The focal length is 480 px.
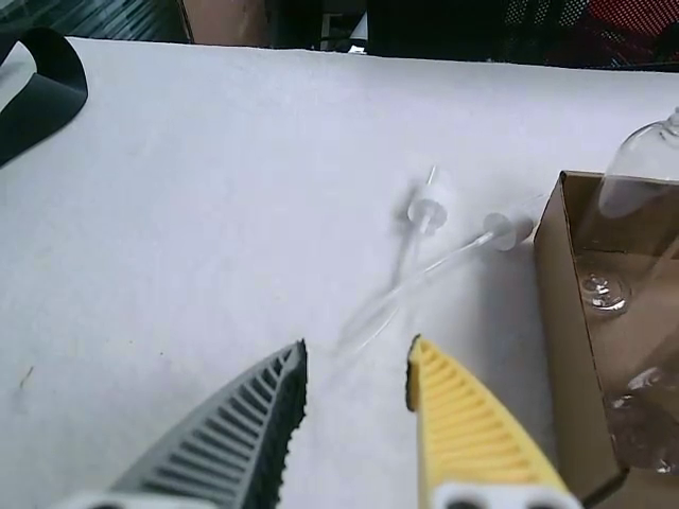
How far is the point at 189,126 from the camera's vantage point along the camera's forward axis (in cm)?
31.9

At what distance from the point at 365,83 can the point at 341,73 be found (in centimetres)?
2.1

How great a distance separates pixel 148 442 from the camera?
19.9 centimetres

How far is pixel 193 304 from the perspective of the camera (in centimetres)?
23.8

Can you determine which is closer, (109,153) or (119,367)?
(119,367)

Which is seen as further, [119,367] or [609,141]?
[609,141]

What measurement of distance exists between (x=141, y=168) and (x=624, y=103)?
32.9cm

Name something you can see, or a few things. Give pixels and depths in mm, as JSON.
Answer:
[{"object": "spray tops", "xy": [427, 212], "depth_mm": 264}, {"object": "box wall", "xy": [557, 276], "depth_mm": 213}]

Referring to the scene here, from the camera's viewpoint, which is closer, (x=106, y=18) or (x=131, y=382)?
(x=131, y=382)

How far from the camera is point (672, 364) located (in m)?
0.23

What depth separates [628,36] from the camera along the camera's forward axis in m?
0.51

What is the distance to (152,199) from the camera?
27.9 centimetres

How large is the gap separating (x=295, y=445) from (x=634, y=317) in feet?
0.58

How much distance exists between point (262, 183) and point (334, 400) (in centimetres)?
13.7

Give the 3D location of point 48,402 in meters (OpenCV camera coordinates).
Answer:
(-0.120, 0.065, 0.208)

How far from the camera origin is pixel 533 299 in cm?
24.3

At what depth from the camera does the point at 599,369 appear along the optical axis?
22.2 centimetres

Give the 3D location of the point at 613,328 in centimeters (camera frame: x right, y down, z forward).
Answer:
(13.8, 3.8, 23.4)
